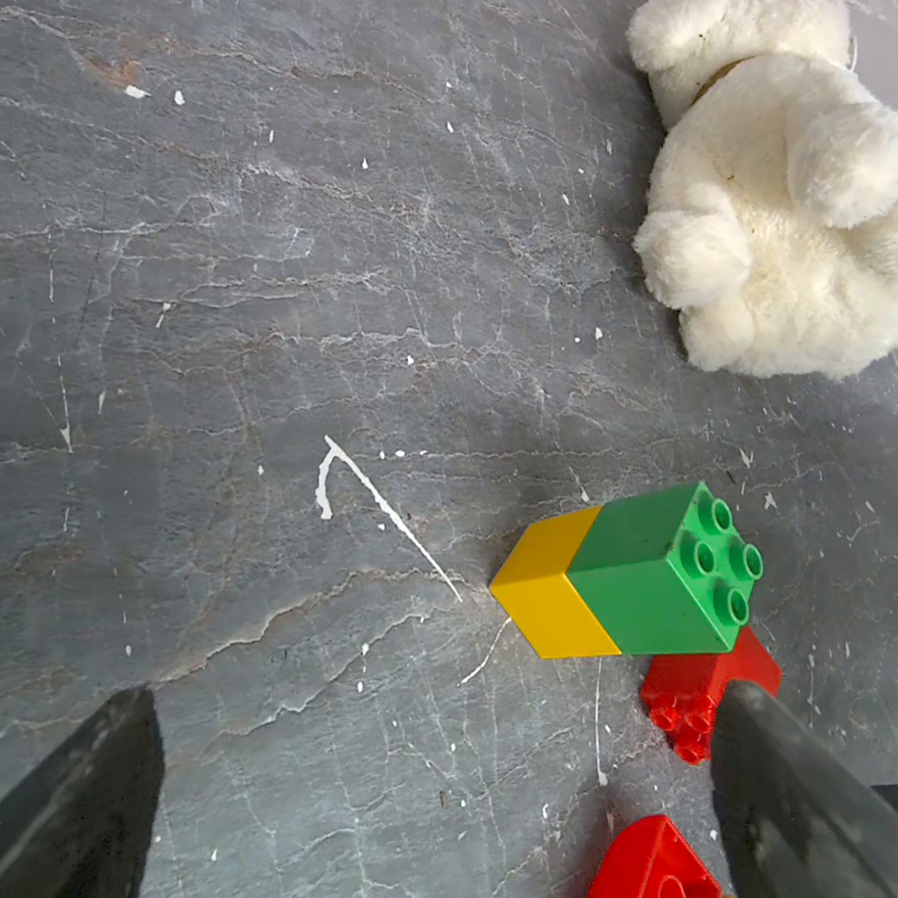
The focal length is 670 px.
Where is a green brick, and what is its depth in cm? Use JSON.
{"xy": [667, 568], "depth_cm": 18.2}
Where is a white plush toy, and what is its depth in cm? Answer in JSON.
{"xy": [800, 244], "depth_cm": 32.7}
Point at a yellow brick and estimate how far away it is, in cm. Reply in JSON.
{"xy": [533, 589], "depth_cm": 22.3}
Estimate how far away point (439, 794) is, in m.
0.203
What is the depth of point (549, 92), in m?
0.372
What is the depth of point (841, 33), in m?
0.378
